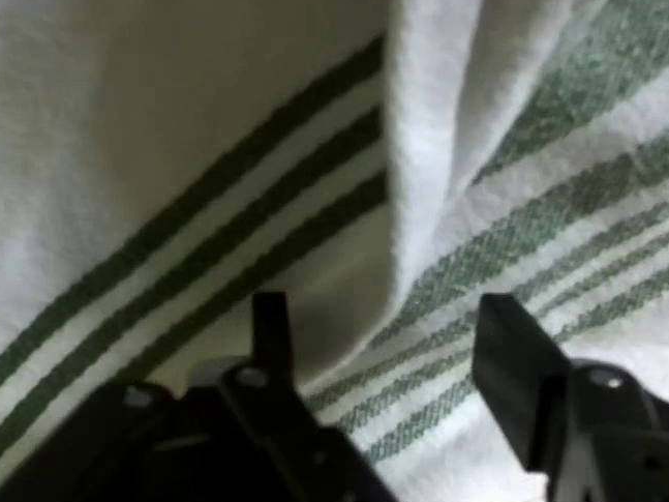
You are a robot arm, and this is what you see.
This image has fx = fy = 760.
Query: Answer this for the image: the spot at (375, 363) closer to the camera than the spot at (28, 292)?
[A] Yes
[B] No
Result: B
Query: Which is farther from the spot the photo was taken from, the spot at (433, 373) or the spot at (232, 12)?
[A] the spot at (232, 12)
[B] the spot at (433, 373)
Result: B
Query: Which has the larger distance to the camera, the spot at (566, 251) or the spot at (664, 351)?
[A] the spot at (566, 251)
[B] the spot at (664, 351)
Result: B
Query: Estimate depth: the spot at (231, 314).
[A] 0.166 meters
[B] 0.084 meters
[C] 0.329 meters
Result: A
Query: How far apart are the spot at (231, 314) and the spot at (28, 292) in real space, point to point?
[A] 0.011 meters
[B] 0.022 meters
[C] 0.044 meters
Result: C
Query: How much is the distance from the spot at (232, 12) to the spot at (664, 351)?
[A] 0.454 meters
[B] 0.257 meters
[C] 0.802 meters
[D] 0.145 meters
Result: D
